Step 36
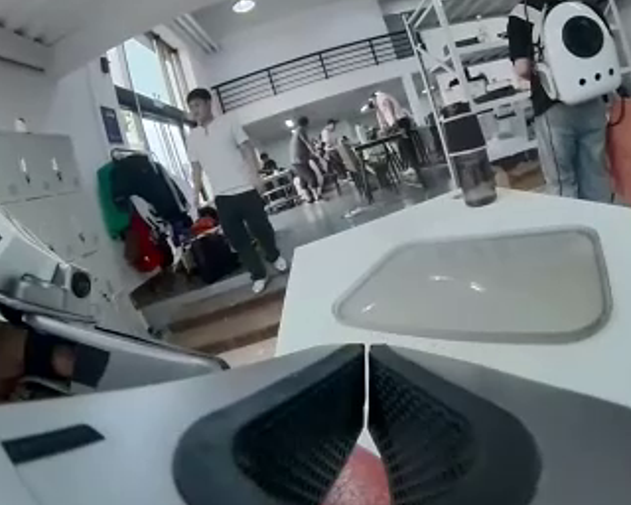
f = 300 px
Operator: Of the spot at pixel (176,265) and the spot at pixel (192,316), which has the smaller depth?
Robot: the spot at pixel (192,316)
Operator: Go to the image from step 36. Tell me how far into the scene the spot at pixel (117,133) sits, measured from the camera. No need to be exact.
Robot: Close to 3.2 m.
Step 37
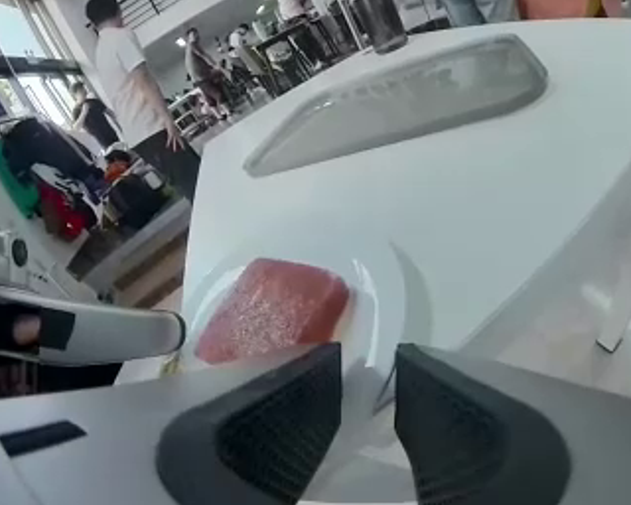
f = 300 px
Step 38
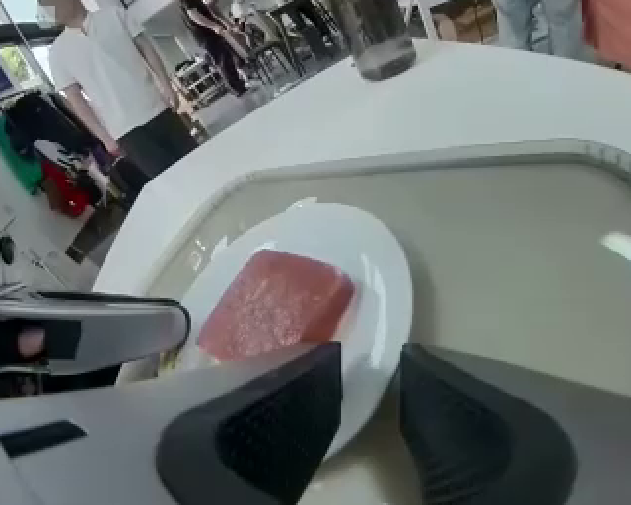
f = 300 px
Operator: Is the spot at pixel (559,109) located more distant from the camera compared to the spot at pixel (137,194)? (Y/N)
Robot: N.
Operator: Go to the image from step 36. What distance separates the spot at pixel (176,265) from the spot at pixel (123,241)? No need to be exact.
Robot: Roughly 0.6 m in a straight line.
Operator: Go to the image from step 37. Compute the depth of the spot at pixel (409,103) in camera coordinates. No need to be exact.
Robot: The depth is 0.3 m.
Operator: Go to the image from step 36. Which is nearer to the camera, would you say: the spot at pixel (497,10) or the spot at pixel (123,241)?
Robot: the spot at pixel (497,10)
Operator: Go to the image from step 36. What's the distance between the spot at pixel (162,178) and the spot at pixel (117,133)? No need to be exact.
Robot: That's roughly 0.9 m.
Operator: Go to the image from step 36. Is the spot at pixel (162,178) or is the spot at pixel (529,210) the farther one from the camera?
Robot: Looks like the spot at pixel (162,178).
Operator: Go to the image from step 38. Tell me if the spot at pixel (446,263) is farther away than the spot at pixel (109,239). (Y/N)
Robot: N.
